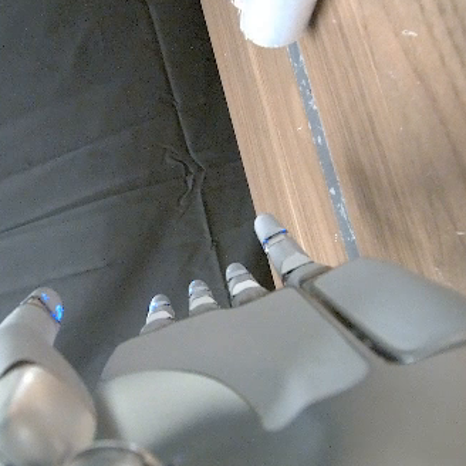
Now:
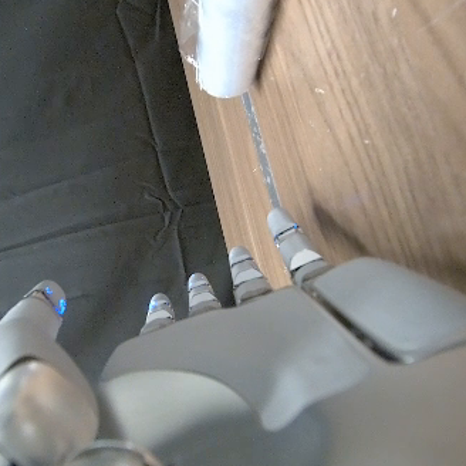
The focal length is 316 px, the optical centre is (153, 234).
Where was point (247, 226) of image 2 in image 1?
[285, 189]
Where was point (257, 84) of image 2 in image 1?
[312, 29]
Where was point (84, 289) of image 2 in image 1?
[109, 258]
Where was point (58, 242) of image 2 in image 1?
[81, 212]
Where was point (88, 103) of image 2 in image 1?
[101, 60]
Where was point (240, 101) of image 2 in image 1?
[284, 50]
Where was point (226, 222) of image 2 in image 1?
[257, 183]
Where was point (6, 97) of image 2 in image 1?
[14, 60]
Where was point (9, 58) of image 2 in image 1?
[13, 16]
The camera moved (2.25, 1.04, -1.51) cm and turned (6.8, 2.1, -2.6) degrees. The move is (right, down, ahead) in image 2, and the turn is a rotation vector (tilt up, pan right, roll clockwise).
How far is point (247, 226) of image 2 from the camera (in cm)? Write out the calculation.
Same point in image 1: (285, 189)
Lens distortion: small
Without the rotation = (285, 189) rotated by (-6.8, -2.1, 2.6) degrees = (272, 233)
Disparity in x = 272 - 247 = 25 px
Pixels from centre = 272 - 153 = 119 px
Depth = (focal length · move right - pixels from centre · move ahead) / disparity = (316 · 2.25 - 119 · (-1.51)) / 25 = (711 - (-179.69)) / 25 = 890.69 / 25 = 35.6 cm
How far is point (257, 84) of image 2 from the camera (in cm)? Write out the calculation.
Same point in image 1: (312, 29)
Lens distortion: small, but non-square pixels can throw off triangulation
Depth by eye ≈ 24.5 cm
